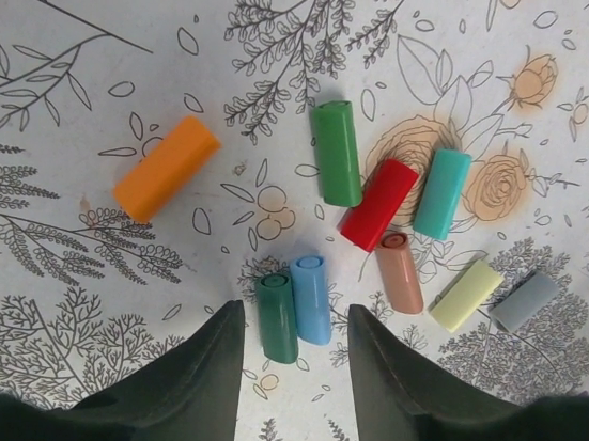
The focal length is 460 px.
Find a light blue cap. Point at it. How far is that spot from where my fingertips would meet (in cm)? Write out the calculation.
Where the fingertips would meet: at (299, 314), depth ≈ 14.9 cm
Light blue cap: at (446, 178), depth ≈ 15.5 cm
Forward = object depth - fingertip depth = 15.5 - 14.9 = 0.6 cm
Right of the fingertips ≈ 5.0 cm
Down from the fingertips ≈ -4.5 cm
Total distance = √(forward² + right² + down²) = √(0.6² + 5.0² + (-4.5)²) = 6.8 cm
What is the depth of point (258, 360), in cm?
16.7
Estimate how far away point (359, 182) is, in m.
0.14
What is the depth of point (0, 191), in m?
0.12
